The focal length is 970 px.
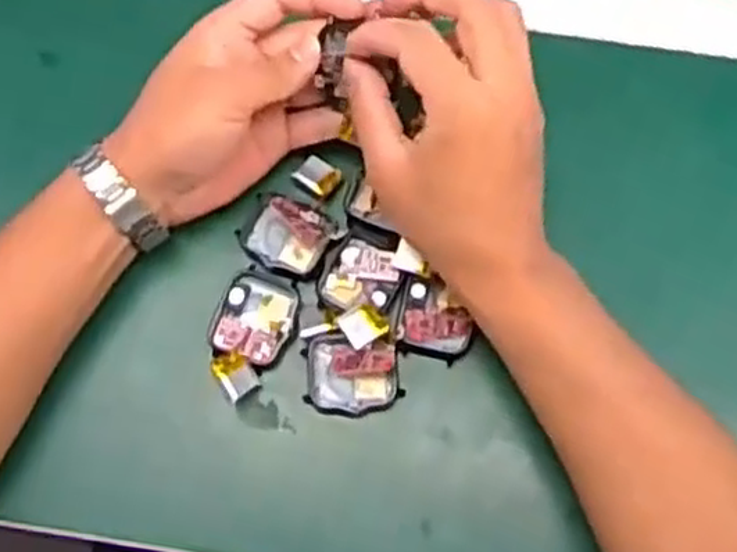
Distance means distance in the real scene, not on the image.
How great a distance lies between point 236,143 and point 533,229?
0.478 feet

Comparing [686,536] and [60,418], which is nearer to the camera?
[686,536]

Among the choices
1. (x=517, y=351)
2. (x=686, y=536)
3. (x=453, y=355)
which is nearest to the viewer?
(x=686, y=536)

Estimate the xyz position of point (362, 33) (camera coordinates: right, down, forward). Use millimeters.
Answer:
(-2, -106, 425)

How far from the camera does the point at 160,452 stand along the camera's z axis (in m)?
0.464

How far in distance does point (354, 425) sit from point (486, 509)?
0.074 m

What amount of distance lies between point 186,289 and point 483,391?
0.509 ft

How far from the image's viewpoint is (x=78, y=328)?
46.5 cm

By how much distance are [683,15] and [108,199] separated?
1.078ft

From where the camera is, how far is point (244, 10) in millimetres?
454

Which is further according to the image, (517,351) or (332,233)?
(332,233)

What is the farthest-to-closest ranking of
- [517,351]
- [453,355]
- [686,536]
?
1. [453,355]
2. [517,351]
3. [686,536]

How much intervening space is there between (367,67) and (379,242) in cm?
9.1

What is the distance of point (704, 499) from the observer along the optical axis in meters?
0.390

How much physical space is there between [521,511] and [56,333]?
234mm

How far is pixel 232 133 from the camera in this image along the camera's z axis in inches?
17.86

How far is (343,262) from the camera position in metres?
0.485

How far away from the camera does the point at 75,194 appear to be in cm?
44.5

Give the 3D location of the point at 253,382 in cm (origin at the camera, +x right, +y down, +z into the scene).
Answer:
(-5.5, 5.1, 46.3)

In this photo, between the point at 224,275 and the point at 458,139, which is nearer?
the point at 458,139

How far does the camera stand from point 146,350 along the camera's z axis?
0.474 m

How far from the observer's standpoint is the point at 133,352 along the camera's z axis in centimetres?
47.3

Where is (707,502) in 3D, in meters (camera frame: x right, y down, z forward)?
(0.136, 0.091, 0.390)
